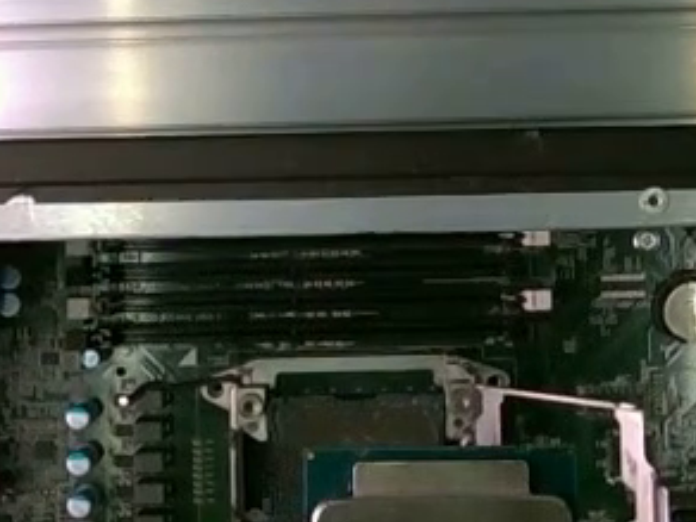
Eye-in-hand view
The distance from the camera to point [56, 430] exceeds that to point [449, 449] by 17 cm.
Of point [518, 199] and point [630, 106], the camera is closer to point [518, 199].
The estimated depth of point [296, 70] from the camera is 35 cm.
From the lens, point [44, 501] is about 33 cm away.
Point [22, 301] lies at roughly 32 cm from the camera.
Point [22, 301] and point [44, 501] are 7 cm apart.
